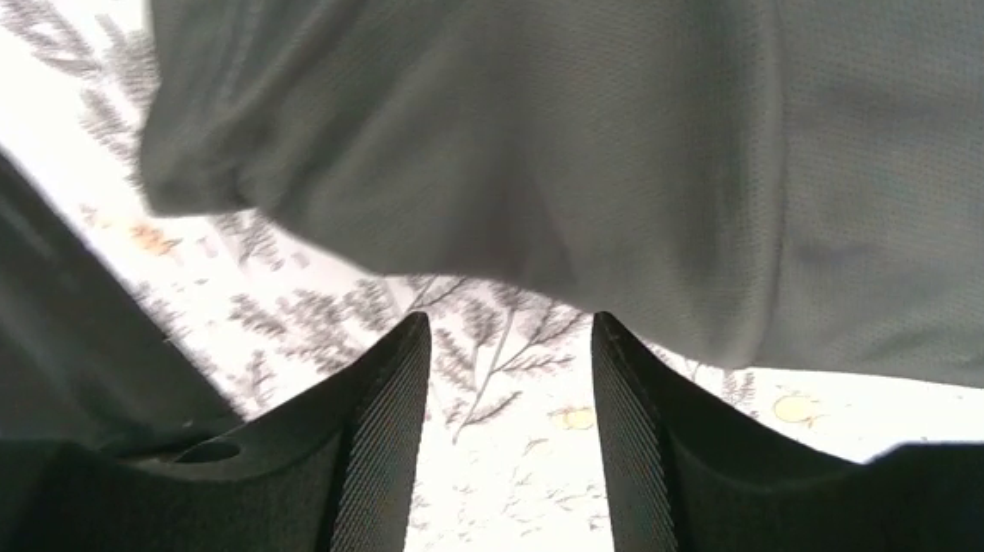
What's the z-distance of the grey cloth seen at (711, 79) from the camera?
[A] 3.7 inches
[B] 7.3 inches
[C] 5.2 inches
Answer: C
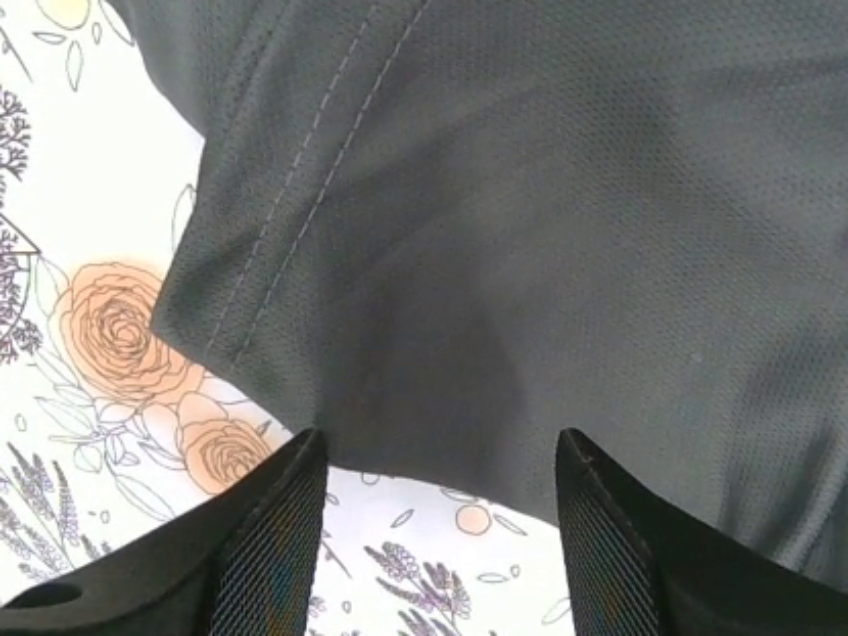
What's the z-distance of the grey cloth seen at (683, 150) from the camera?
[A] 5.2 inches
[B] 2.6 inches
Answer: A
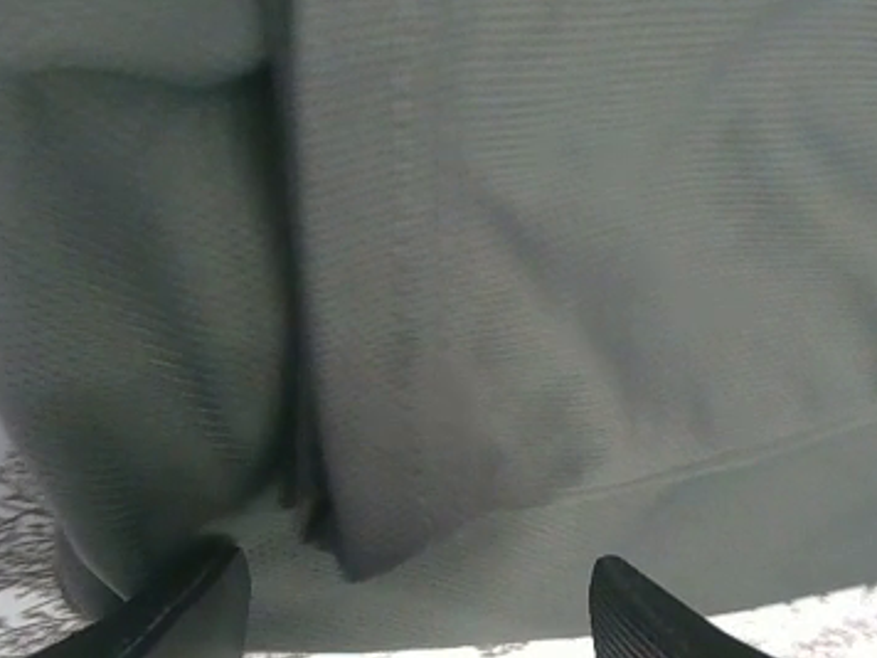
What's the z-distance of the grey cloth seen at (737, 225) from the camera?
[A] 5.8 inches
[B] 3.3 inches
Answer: A
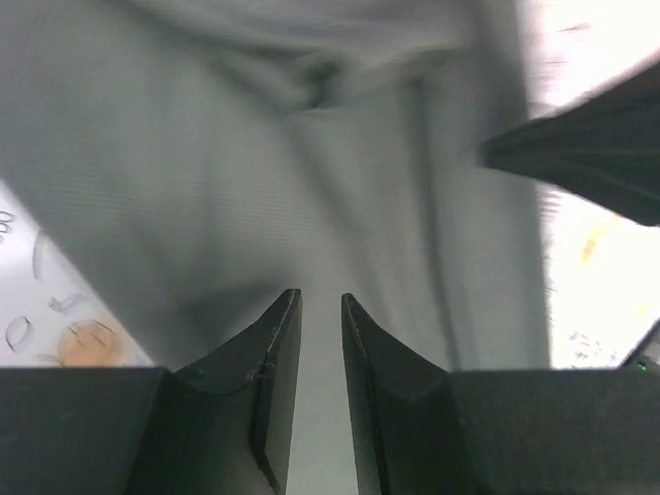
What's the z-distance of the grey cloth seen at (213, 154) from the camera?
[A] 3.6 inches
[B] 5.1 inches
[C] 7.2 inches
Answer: B
